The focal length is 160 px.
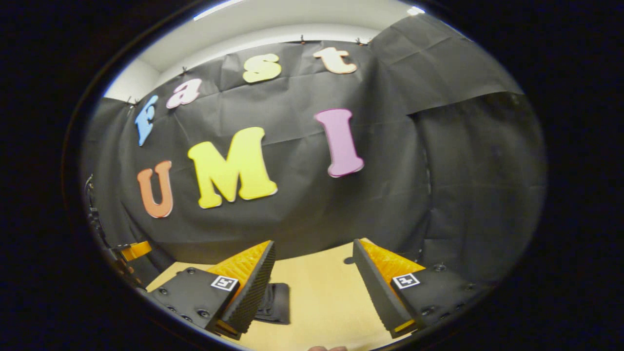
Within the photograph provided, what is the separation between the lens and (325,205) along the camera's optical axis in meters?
0.632

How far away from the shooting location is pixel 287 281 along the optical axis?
0.470m

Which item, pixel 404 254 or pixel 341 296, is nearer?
pixel 341 296

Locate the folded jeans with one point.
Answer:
[277,302]

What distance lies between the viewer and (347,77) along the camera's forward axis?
0.672m

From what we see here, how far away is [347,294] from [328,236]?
331 millimetres

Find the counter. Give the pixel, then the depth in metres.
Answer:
(317, 292), 0.382 metres

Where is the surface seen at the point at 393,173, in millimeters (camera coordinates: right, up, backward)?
(401, 34, -710)

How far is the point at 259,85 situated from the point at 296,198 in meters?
0.659

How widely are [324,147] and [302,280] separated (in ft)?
1.962

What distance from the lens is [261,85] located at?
62.3cm

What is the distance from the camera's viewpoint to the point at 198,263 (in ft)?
1.794

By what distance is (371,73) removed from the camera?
670 millimetres

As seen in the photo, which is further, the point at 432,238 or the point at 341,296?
the point at 432,238

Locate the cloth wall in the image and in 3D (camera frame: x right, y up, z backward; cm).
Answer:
(302,214), at (-4.0, -15.8, -60.8)

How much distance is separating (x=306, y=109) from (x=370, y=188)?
0.506 meters

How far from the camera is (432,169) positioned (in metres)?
0.666

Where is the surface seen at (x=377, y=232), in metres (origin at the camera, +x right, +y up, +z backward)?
(0.325, -0.303, -0.700)

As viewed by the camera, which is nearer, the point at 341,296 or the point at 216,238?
the point at 341,296

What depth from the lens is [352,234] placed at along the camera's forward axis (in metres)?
0.689
